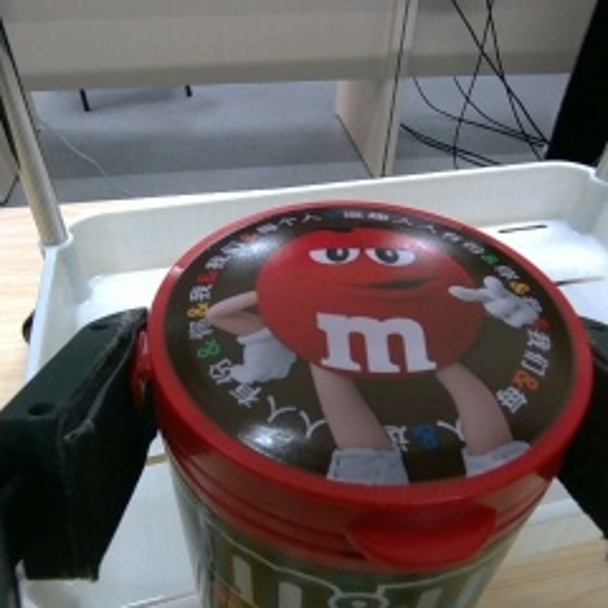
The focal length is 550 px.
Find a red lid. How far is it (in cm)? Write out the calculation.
Position in the image: (373, 358)
Opposite edges: (151, 343), (579, 421)
Apparent size = √((579 − 151)² + (421 − 343)²) = 435 px
True size ≈ 5.6 cm
Distance from the camera = focal length × true size ÷ apparent size = 550 × 5.6 ÷ 435 = 7.1 cm
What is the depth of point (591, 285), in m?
0.311
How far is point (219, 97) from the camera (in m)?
2.201
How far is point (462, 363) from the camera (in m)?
0.073
